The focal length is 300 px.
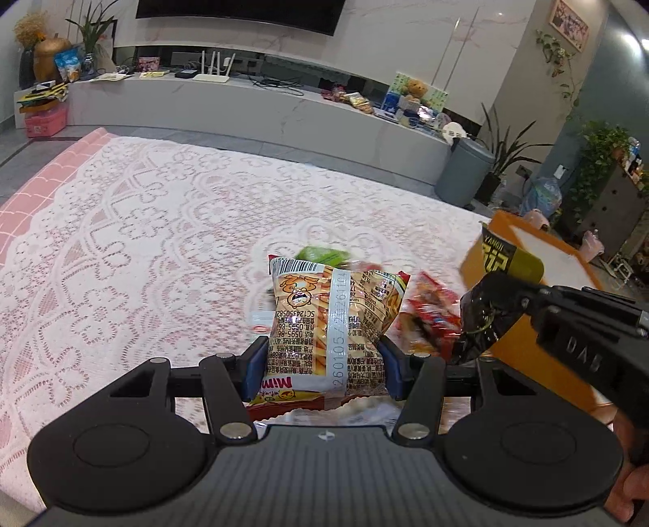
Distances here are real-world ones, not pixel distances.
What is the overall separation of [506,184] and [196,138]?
2.273 m

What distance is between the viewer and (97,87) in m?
1.156

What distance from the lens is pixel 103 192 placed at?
0.342m

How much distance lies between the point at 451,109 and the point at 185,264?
2.041 m

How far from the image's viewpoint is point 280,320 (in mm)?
130

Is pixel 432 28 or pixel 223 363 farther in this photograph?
pixel 432 28

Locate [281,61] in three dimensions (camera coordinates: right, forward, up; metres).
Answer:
(-0.268, 1.506, 1.280)

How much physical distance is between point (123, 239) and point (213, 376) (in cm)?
30.1

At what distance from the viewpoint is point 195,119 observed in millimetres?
1445

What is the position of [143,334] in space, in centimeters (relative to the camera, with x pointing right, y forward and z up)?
(-16.2, 23.0, -5.6)

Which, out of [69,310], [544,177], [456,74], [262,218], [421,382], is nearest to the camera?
[421,382]

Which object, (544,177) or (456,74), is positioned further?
(544,177)

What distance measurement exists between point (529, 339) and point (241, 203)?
15.81 inches

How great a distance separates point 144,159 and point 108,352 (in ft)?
1.191

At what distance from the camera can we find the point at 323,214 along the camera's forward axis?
17.31 inches

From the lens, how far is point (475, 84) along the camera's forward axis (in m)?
1.558

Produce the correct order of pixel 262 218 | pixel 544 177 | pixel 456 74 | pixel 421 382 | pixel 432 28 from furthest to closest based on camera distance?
1. pixel 544 177
2. pixel 456 74
3. pixel 432 28
4. pixel 262 218
5. pixel 421 382

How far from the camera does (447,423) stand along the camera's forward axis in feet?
0.817

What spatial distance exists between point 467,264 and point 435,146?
1494 mm

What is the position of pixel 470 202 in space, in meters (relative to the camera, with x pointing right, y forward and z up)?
(0.911, 1.714, 0.431)

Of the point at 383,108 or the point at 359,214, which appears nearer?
the point at 359,214

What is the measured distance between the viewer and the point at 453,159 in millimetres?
1594

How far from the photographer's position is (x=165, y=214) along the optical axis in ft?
1.139
